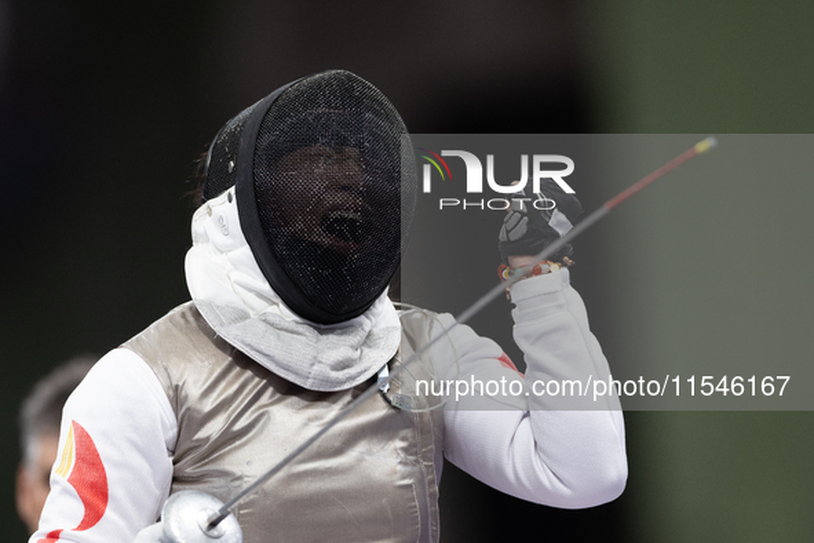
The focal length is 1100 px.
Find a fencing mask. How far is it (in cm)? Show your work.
Location: (321, 192)
Opposite edges: (302, 79), (340, 321)
Apparent size = √((340 − 302)² + (321 − 79)²) = 245 px
Real size ≈ 29.0 cm
Depth = focal length × real size ÷ apparent size = 1100 × 29.0 ÷ 245 = 130.2 cm
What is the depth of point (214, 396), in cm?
123.1
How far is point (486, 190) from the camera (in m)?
1.43
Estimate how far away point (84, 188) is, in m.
1.91
